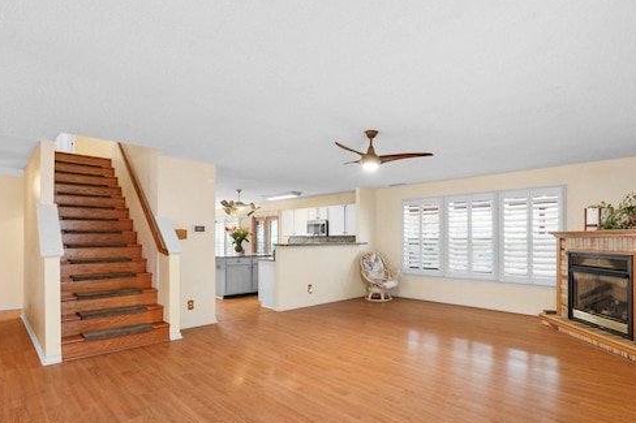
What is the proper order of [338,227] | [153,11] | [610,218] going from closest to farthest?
[153,11] < [610,218] < [338,227]

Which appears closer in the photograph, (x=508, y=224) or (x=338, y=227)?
(x=508, y=224)

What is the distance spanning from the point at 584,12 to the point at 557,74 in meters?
0.74

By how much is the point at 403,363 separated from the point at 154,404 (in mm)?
2300

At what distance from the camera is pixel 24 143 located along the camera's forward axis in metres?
4.55

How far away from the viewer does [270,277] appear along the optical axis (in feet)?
21.5

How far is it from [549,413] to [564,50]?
2498 millimetres

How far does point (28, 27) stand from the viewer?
208 centimetres

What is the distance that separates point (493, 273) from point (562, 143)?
2.74m

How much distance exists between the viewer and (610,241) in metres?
4.17

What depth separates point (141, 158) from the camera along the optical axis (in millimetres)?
5452

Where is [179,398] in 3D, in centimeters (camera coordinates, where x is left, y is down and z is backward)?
(112, 153, -283)

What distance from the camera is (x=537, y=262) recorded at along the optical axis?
553 cm

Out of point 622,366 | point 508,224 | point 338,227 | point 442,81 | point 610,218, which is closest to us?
point 442,81

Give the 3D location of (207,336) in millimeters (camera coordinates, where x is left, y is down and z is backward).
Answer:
(1445, 1673, -4659)

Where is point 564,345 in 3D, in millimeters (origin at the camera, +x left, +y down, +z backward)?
(-2995, 1630, -3986)

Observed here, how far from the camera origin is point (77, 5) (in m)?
1.87

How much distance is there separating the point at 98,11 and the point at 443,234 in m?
6.31

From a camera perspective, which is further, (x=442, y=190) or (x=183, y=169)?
(x=442, y=190)

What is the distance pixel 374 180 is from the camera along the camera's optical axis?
6.90 metres

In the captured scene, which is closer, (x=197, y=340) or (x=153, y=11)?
(x=153, y=11)

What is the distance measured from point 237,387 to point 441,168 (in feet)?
14.3

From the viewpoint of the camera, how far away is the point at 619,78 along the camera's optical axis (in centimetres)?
247
